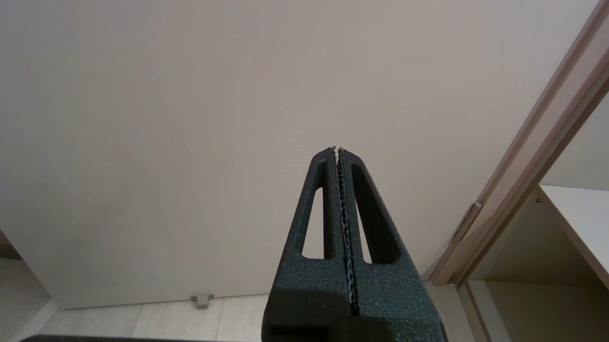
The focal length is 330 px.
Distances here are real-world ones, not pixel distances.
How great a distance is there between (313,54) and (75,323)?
2.613ft

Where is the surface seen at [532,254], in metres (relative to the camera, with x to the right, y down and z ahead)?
(0.527, 0.193, 0.757)

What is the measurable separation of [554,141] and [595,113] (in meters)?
0.072

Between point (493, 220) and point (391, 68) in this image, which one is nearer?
point (391, 68)

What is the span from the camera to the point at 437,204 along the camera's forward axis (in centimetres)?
70.2

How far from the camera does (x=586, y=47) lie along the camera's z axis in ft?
1.541

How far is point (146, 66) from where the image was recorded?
43.3 cm

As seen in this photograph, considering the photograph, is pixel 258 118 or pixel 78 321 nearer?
pixel 258 118

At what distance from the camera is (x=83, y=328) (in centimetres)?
73.8

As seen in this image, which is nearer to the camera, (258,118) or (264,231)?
(258,118)

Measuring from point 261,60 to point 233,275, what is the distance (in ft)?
1.680

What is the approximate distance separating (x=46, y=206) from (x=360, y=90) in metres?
0.562

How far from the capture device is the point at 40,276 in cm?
67.8

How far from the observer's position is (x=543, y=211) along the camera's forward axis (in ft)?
2.170

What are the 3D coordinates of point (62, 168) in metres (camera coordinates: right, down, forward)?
(-0.383, -0.004, 0.516)

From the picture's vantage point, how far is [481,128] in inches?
22.46

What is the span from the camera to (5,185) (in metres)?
0.524

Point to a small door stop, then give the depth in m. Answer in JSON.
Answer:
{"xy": [201, 300], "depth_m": 0.774}
